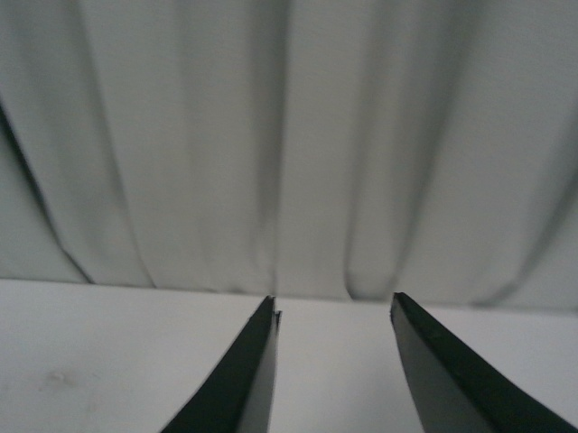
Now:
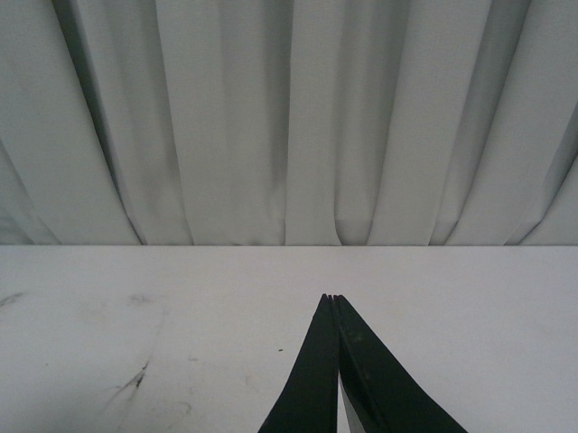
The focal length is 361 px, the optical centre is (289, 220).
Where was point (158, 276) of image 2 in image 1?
[97, 336]
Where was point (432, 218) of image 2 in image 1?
[481, 278]
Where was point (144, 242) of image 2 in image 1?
[91, 280]
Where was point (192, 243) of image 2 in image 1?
[153, 285]
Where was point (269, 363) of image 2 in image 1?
out of view
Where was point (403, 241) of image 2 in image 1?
[436, 301]
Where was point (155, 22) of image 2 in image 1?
out of view
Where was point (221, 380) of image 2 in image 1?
out of view
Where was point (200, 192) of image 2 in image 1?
[155, 228]
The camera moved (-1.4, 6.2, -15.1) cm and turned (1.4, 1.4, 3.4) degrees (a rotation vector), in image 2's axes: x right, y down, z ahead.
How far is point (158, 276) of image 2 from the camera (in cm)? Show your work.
Same point in image 1: (97, 336)
Lens distortion: small
With the camera's turn undone = (97, 336) rotated by (-1.4, -1.4, -3.4) degrees = (91, 359)
Shift in y = 359 - 276 = 83 px
Pixels from centre = 359 - 220 = 139 px
Depth = (focal length * move down - pixels from centre * move ahead) / shift = (361 * 6.2 - 139 * (-15.1)) / 83 = (2238.2 - (-2098.9)) / 83 = 4337.1 / 83 = 52.3 cm
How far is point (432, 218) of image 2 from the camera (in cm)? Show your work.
Same point in image 1: (481, 278)
Lens distortion: small
With the camera's turn undone = (481, 278) rotated by (-1.4, -1.4, -3.4) degrees = (474, 275)
Shift in y = 275 - 218 = 57 px
Pixels from centre = 275 - 220 = 55 px
Depth = (focal length * move down - pixels from centre * move ahead) / shift = (361 * 6.2 - 55 * (-15.1)) / 57 = (2238.2 - (-830.5)) / 57 = 3068.7 / 57 = 53.8 cm
